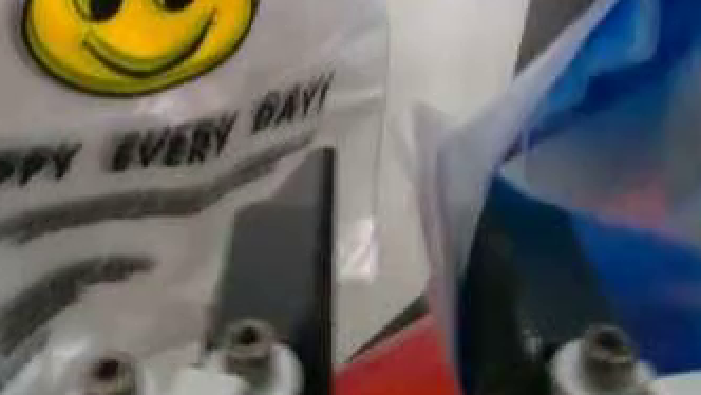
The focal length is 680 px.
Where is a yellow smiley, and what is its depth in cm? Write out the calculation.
Pixel: (146, 3)
Opposite edges: (26, 5), (256, 5)
Size in the image = 256 − 26 = 230 px
Real size ≈ 10.7 cm
Depth = focal length × real size / size in the image = 680 × 10.7 / 230 = 31.6 cm
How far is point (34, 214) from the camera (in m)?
0.33
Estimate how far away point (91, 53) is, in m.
0.31
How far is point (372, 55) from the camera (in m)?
0.42
